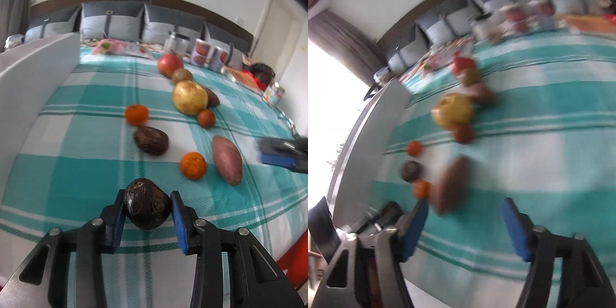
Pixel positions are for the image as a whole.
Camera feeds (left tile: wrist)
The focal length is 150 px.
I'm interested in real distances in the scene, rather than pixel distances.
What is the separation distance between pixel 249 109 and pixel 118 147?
421mm

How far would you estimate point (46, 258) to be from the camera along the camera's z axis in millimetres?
42

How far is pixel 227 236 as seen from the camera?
6.6 centimetres

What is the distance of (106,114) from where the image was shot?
0.674 ft

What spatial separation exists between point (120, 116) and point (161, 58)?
224mm

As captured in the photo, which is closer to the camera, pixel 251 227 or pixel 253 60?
pixel 251 227

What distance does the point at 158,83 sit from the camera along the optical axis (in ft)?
1.010

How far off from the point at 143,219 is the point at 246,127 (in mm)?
315

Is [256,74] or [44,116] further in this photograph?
[256,74]

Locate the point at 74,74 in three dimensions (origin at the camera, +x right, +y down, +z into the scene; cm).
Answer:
(-19.2, -19.7, 27.8)

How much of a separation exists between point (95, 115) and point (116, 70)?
0.633ft

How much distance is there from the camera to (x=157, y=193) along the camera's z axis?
0.351 ft

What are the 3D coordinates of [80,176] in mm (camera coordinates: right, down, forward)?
(-77, 23, 139)

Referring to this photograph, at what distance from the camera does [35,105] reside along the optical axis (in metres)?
0.159

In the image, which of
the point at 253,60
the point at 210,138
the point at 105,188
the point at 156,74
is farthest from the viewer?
the point at 253,60

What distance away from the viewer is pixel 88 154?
158mm

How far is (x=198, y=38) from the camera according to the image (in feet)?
3.411

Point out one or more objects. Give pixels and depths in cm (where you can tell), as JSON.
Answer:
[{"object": "yellow pear", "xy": [190, 97], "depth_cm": 21.6}, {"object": "glass jar", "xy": [175, 44]}, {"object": "book", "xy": [242, 78], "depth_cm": 55.0}, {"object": "tin", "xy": [274, 93]}, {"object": "white board", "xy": [8, 114]}, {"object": "dark wrinkled passion fruit", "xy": [147, 206], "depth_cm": 9.7}]
